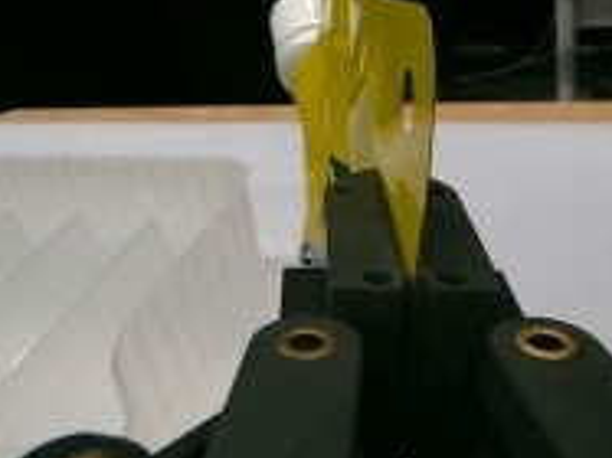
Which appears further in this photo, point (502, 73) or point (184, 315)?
point (502, 73)

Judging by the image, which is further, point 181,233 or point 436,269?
point 181,233

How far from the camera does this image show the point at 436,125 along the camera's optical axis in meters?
0.512

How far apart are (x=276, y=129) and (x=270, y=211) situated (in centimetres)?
12.1

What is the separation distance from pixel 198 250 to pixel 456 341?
0.213m

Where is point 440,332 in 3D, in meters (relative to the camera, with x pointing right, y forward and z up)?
(0.015, 0.080, -0.012)

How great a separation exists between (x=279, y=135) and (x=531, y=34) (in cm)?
163.5

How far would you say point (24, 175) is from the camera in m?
0.394

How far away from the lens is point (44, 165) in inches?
15.17

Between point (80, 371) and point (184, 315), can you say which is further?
point (80, 371)

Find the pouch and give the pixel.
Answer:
(368, 106)

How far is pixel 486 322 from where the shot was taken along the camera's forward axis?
80 mm

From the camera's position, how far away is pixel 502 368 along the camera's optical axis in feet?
0.229

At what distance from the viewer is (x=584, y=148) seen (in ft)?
1.457

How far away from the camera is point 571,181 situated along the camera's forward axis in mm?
418

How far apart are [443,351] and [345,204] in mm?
33

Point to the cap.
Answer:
(299, 31)

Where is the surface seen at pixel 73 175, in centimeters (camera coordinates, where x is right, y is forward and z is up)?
(-12.3, 37.8, 2.9)

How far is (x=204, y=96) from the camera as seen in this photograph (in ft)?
5.313

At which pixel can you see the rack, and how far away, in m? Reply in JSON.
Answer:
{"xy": [8, 282], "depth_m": 0.350}
